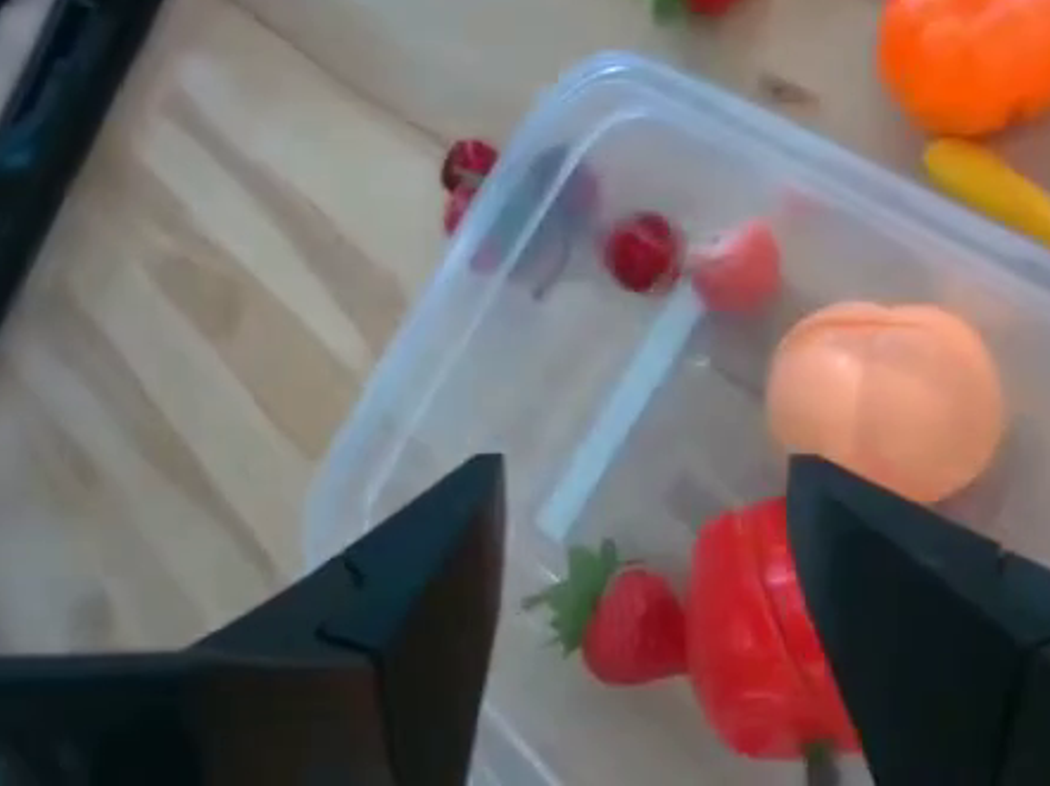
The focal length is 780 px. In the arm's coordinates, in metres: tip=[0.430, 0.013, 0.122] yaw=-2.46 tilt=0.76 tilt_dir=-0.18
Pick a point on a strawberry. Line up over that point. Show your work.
Strawberry: pixel (633, 623)
Going straight down, the gripper lands at: (869, 497)
Error right in the picture: about -0.058 m
Error up in the picture: about -0.034 m
Picture right, in the arm's axes = (cos(yaw), sin(yaw)) = (cos(-2.46), sin(-2.46)) = (-0.777, -0.630)
Picture up, in the arm's axes = (-sin(yaw), cos(yaw)) = (0.630, -0.777)
Move = error right * picture right + error up * picture up = -0.058 * (-0.777, -0.630) + (-0.034) * (0.630, -0.777) = (0.024, 0.063) m
Target = tip + move = (0.430, 0.013) + (0.024, 0.063) = (0.454, 0.076) m
Distance to move = sqrt(0.024^2 + 0.063^2) = 0.067 m
Lined up before the move (within 0.02 m)? 0.067 >= 0.02, so no
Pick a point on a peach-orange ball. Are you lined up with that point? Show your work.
Peach-orange ball: pixel (882, 395)
Going straight down, the gripper lands at: (869, 497)
Error right in the picture: about 0.015 m
Error up in the picture: about 0.021 m
Picture right, in the arm's axes = (cos(yaw), sin(yaw)) = (cos(-2.46), sin(-2.46)) = (-0.777, -0.630)
Picture up, in the arm's axes = (-sin(yaw), cos(yaw)) = (0.630, -0.777)
Move = error right * picture right + error up * picture up = 0.015 * (-0.777, -0.630) + 0.021 * (0.630, -0.777) = (0.002, -0.026) m
Target = tip + move = (0.430, 0.013) + (0.002, -0.026) = (0.432, -0.013) m
Distance to move = sqrt(0.002^2 + (-0.026)^2) = 0.026 m
Lined up (within 0.02 m)? 0.026 >= 0.02, so no
